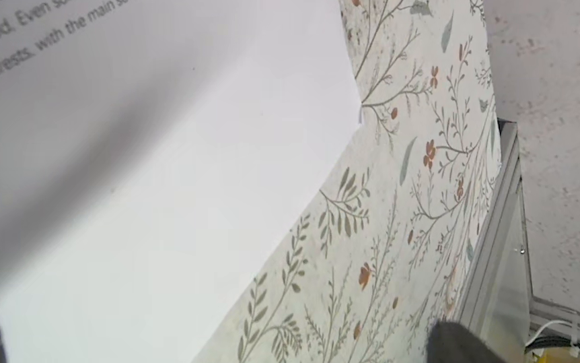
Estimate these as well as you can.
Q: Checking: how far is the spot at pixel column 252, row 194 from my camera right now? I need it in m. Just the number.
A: 0.162
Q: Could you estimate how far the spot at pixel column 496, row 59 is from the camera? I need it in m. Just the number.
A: 0.468
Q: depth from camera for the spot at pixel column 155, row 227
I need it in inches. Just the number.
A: 5.0
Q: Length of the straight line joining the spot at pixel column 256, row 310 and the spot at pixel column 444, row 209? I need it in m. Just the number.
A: 0.204
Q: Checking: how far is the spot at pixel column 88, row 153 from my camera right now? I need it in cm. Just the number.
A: 10.6
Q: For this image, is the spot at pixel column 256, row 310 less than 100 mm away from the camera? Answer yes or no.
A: No.
